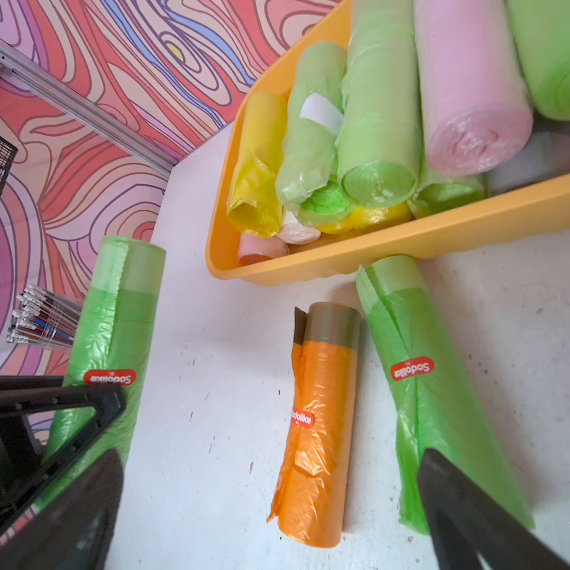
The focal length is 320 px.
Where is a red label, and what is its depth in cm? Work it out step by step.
Location: (416, 366)
Edge pixels: (391, 373), (433, 362)
Size in the image = sqrt((433 - 391)**2 + (373 - 362)**2) = 43 px
Actual size ~ 2.5 cm
Depth = focal length * actual size / size in the image = 320 * 2.5 / 43 = 18.6 cm
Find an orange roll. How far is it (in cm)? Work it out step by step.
Location: (308, 501)
Edge pixels: (291, 421), (351, 428)
Size in the image = sqrt((351 - 291)**2 + (428 - 421)**2) = 60 px
Actual size ~ 4.3 cm
Depth = focal length * actual size / size in the image = 320 * 4.3 / 60 = 22.9 cm
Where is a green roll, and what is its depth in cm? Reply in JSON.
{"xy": [438, 406], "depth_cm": 17.2}
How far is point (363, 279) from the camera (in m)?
0.224
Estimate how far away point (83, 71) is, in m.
0.623
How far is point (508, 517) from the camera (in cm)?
6.8
